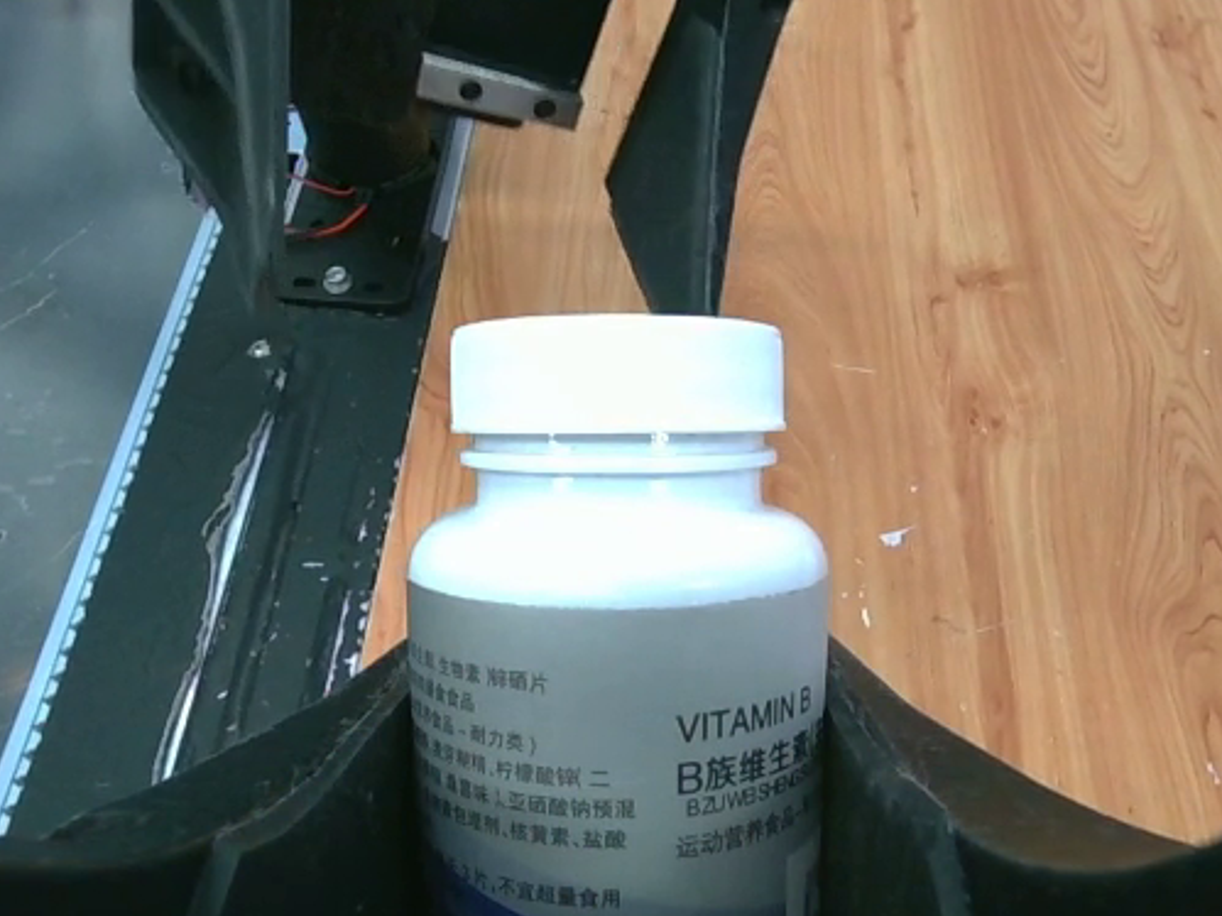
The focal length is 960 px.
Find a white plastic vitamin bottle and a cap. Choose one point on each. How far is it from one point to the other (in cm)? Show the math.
White plastic vitamin bottle: at (618, 618), depth ≈ 9.1 cm
Cap: at (537, 373), depth ≈ 9.5 cm
Difference in the image plane ≈ 2.5 cm
Depth difference = 9.5 - 9.1 = 0.4 cm
Total distance = √(difference in the image plane² + depth difference²) = √(2.5² + 0.4²) = 2.5 cm
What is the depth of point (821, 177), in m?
0.536
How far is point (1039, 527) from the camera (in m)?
0.436
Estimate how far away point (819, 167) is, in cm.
53.9
